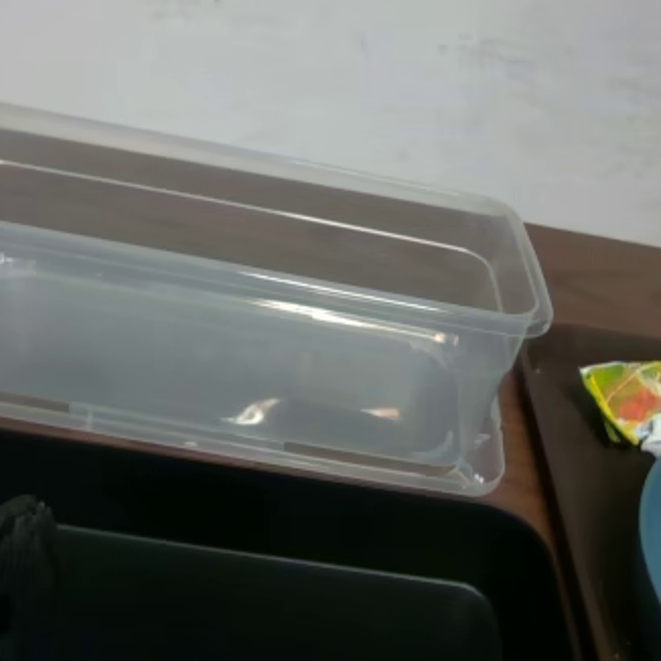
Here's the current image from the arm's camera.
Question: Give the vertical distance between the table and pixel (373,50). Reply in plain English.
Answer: It's 5in up.

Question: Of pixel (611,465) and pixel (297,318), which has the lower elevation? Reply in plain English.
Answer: It's pixel (611,465).

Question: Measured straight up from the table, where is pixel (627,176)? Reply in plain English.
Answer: It's 2in up.

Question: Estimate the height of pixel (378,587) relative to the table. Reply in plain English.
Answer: It's 0in up.

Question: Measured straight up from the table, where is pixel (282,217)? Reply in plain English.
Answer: It's 3in up.

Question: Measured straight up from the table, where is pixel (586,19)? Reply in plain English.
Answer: Its height is 7in.

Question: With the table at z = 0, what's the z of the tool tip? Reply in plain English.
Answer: The tips are 6in up.

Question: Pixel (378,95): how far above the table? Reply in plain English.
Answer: It's 4in up.

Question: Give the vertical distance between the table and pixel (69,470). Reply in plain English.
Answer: Its height is 1in.

